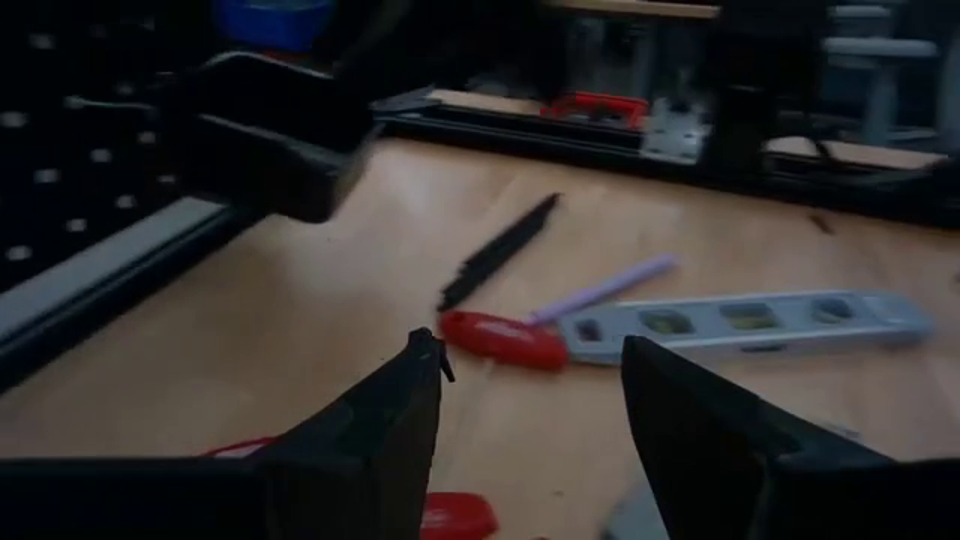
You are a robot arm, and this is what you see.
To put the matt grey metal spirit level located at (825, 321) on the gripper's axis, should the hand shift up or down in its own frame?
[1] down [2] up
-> 1
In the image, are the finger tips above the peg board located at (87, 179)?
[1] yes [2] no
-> 2
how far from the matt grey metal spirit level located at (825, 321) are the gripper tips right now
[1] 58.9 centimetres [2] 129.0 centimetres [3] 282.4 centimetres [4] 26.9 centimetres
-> 4
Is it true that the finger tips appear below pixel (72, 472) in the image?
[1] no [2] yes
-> 1
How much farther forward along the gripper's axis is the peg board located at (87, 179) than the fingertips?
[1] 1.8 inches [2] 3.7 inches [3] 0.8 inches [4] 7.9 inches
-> 4
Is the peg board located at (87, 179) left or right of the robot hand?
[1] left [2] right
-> 1
